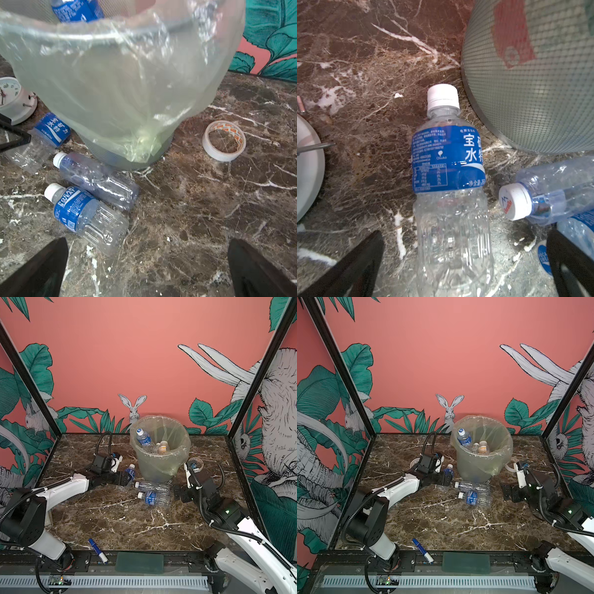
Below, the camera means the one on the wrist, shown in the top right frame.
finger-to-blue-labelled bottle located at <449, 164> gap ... 1.9 in.
